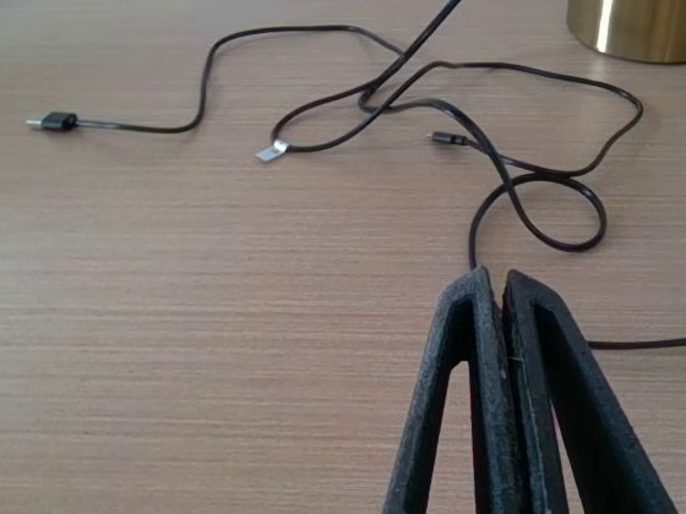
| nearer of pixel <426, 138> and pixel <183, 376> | pixel <183, 376> |
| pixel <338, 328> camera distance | 0.37 m |
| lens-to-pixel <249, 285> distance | 0.40 m |
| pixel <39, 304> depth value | 0.40 m |
